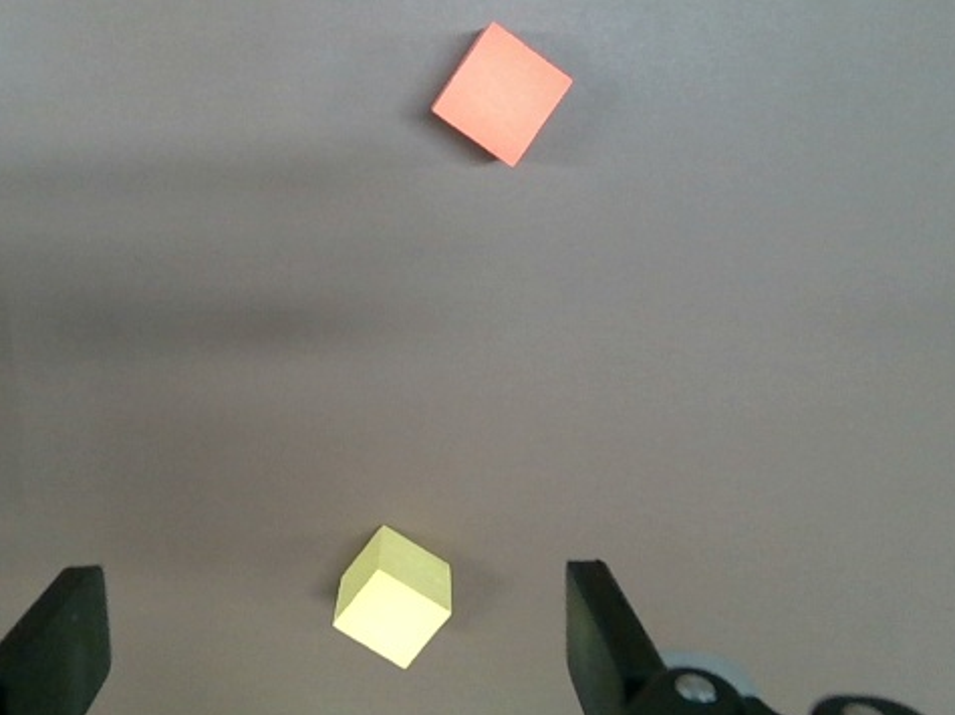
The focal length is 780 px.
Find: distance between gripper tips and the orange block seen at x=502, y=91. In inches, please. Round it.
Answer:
14 inches
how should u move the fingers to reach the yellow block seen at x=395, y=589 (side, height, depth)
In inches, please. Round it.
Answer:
right by 1 inch, then down by 8 inches, then forward by 14 inches
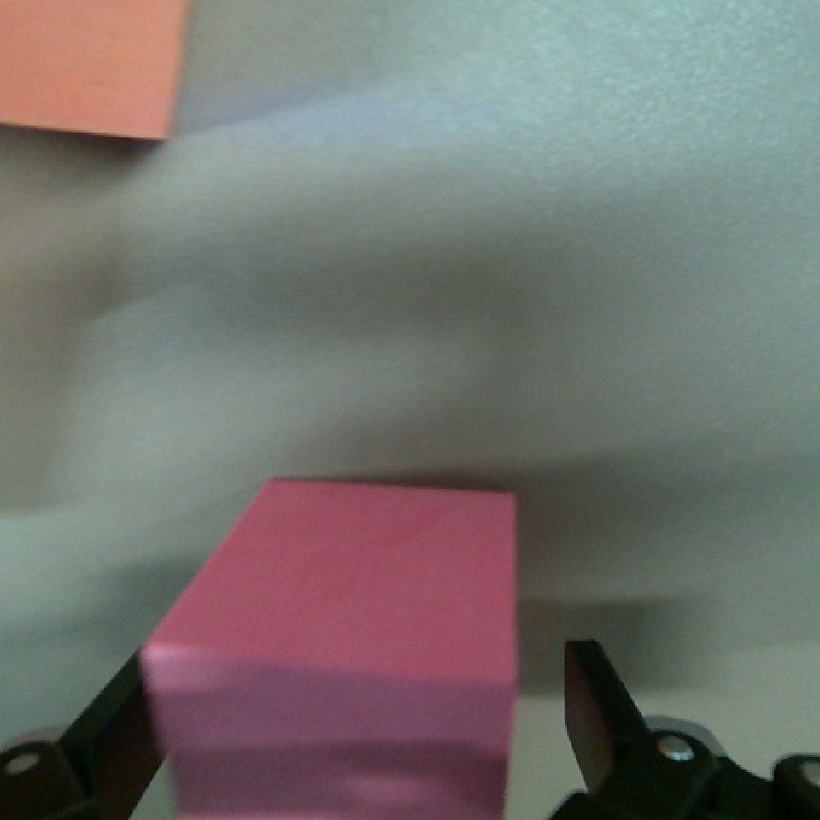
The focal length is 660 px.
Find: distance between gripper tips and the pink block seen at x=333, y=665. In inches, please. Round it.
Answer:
3 inches
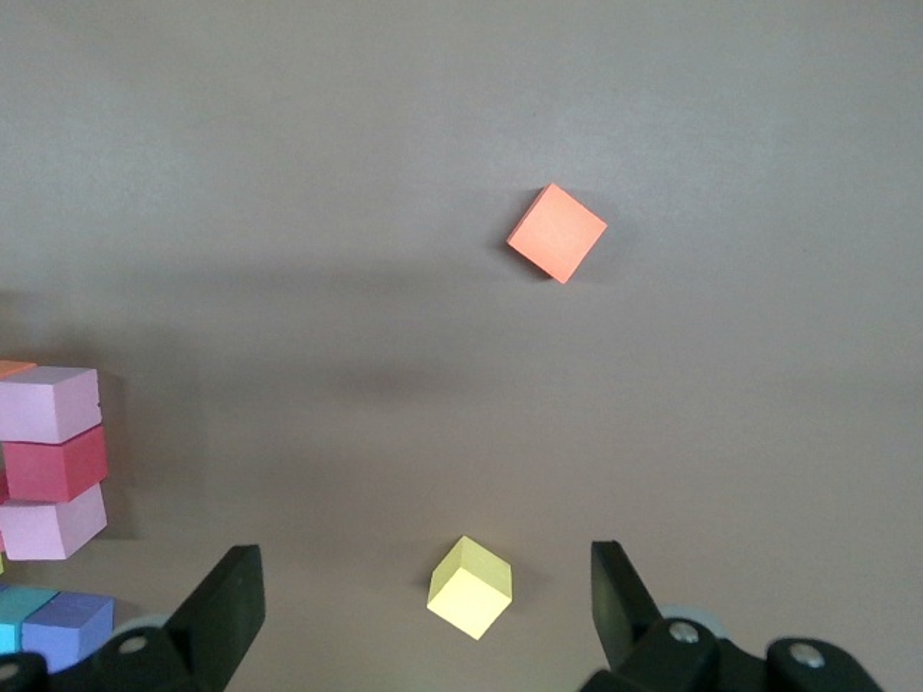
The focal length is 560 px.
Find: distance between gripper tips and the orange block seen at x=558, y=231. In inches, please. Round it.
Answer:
14 inches
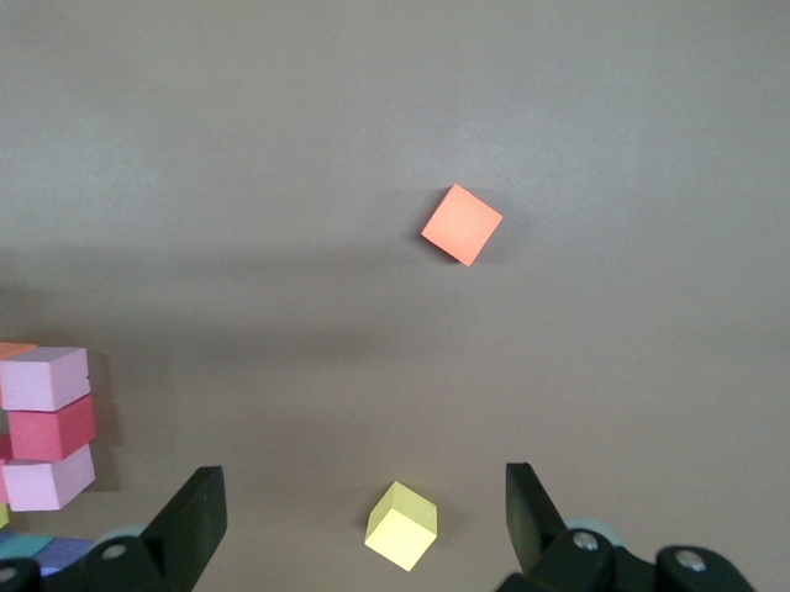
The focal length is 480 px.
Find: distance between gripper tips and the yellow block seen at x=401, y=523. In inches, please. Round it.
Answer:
17 inches
